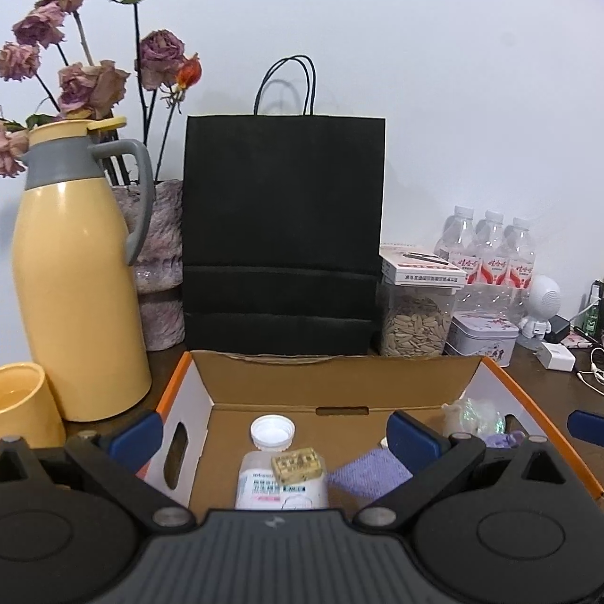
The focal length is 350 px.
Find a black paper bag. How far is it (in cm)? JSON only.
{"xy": [284, 196], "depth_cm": 41.6}
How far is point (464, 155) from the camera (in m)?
0.473
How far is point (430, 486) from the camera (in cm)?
7.0
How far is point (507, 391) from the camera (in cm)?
30.0
